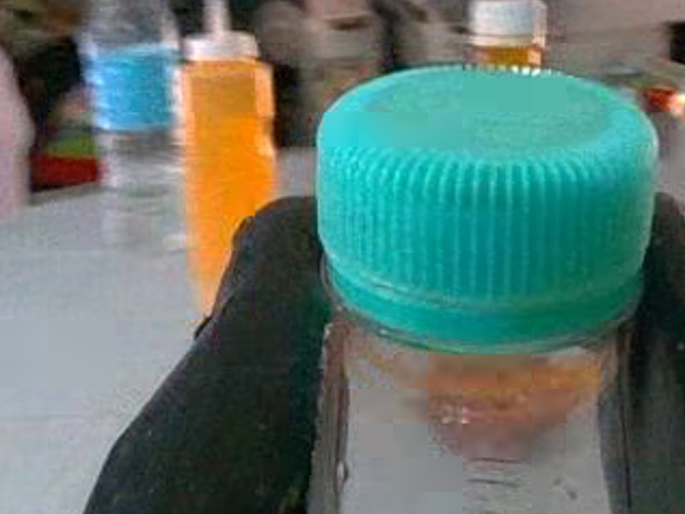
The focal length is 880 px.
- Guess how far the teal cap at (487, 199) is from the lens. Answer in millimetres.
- Approximately 64 millimetres.
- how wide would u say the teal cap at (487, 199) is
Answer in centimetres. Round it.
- Looks like 3 centimetres.
